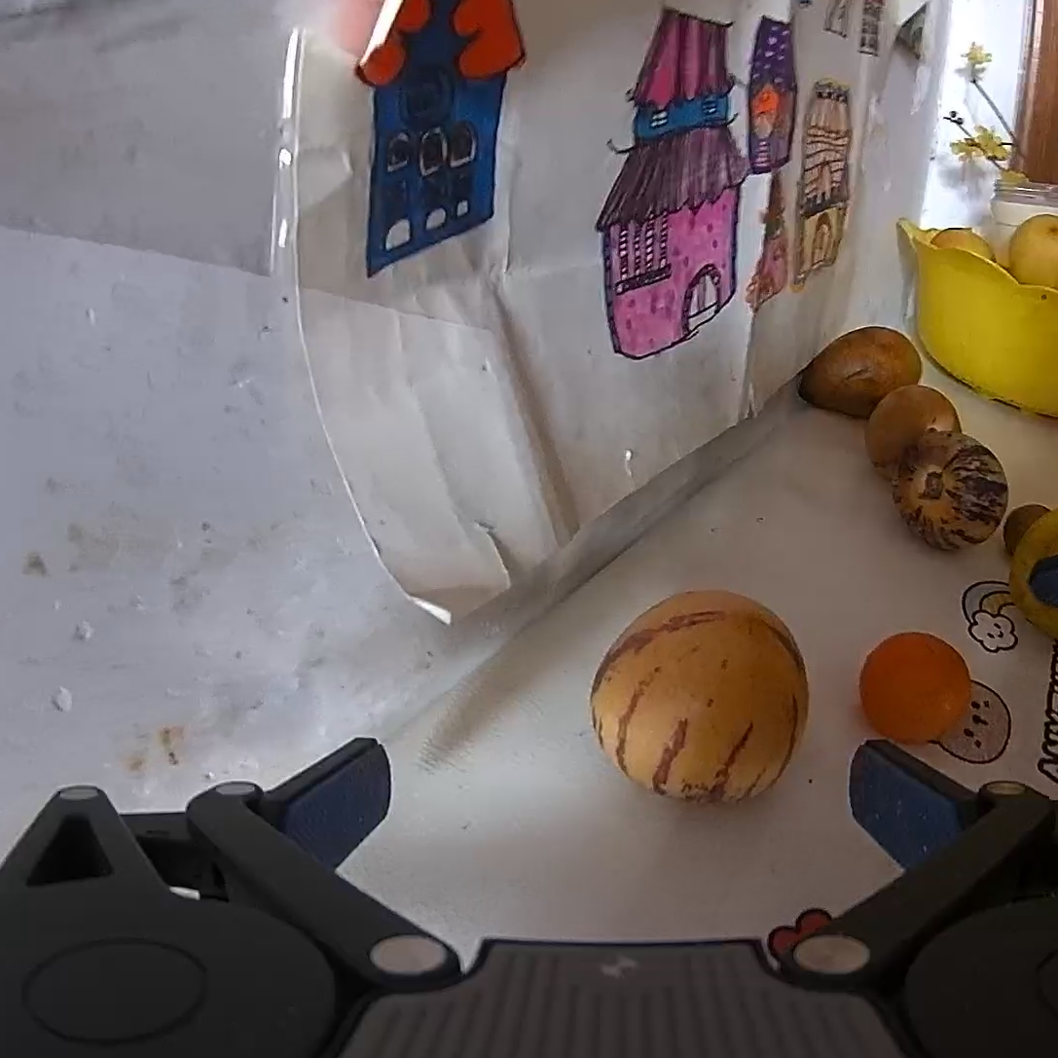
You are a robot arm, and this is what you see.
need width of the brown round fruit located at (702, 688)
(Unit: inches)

2.0 inches.

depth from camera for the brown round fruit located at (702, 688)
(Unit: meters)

0.153 meters.

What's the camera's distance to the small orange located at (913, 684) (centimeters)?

18.7 centimeters.

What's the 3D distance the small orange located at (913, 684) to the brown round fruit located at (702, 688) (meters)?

0.072 meters.

